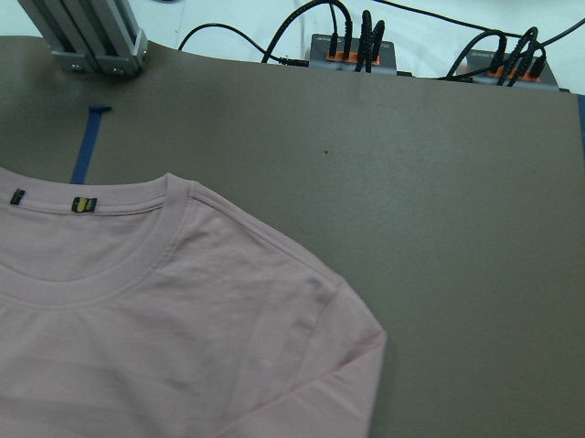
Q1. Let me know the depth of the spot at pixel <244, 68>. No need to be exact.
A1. 36 cm.

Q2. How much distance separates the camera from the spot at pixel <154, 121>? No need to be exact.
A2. 34 cm.

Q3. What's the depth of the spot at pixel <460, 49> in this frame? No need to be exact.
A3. 48 cm.

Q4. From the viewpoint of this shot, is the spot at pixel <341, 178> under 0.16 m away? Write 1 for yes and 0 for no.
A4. 0

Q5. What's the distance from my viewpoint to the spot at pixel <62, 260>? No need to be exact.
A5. 30 cm.

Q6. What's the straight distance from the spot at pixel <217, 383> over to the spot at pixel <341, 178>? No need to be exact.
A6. 17 cm.

